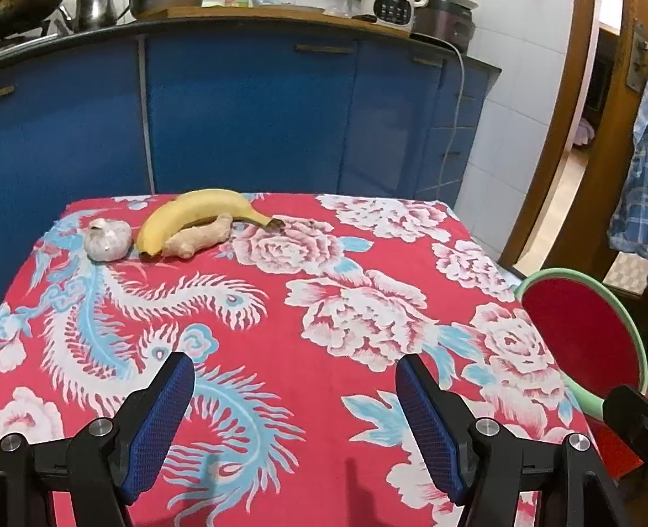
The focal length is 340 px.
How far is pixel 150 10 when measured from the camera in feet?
1.733

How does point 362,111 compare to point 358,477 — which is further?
point 362,111

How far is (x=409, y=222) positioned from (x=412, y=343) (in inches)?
8.07

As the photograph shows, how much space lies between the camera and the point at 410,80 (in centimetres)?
81.0

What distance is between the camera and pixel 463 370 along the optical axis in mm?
256

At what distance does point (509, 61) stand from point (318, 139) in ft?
3.034

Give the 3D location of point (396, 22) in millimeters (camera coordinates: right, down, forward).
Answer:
(223, -687, 788)

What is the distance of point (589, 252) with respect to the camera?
70.1 cm

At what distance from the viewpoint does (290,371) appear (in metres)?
0.240

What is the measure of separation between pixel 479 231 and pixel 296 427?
141.6cm

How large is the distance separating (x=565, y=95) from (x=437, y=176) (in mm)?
614

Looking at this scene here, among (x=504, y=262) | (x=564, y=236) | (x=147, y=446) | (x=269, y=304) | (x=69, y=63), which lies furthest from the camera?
(x=504, y=262)

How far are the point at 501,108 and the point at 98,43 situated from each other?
1.318 meters

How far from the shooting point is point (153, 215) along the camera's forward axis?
1.056ft

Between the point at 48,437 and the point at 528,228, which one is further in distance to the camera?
the point at 528,228

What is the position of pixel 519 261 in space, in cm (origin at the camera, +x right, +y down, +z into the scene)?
(88.2, -1.2, 136.2)

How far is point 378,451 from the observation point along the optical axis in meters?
0.196

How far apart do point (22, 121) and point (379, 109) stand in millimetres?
774

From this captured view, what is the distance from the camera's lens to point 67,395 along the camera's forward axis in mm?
183

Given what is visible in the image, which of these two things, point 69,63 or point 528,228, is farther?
point 528,228

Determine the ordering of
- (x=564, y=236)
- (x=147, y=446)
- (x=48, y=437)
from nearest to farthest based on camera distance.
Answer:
(x=147, y=446), (x=48, y=437), (x=564, y=236)

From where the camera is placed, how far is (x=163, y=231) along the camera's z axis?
1.044 feet

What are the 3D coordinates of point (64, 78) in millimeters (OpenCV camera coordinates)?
(-369, -274, 333)
